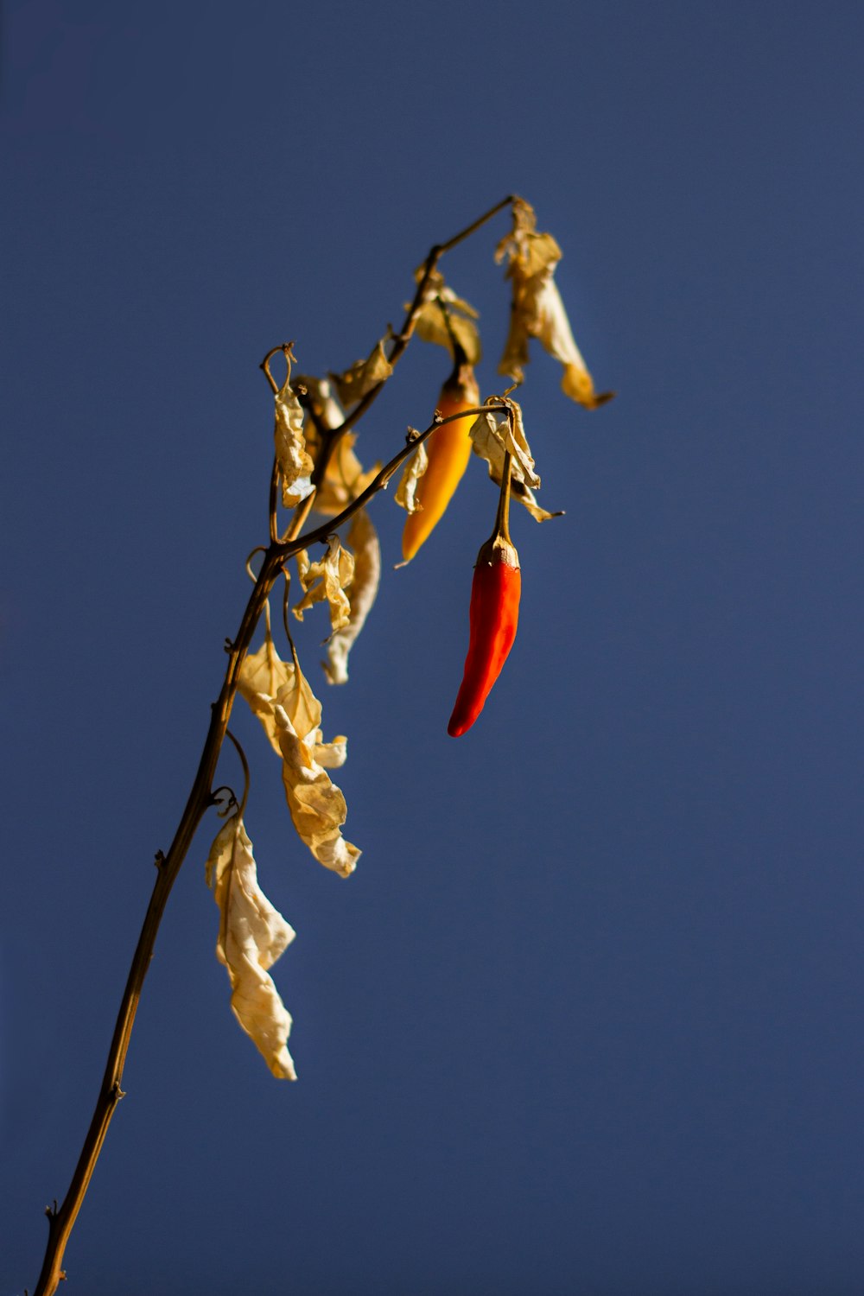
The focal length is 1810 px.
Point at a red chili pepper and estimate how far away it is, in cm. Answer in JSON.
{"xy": [488, 616], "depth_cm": 43.6}
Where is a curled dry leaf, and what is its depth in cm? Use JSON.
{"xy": [250, 943], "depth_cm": 43.5}
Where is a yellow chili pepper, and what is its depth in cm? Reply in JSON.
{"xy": [443, 456], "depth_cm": 51.6}
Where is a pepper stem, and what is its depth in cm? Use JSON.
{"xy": [504, 505], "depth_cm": 42.8}
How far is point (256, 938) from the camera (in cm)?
43.6
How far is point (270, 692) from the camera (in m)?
0.467
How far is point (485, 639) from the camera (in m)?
0.440
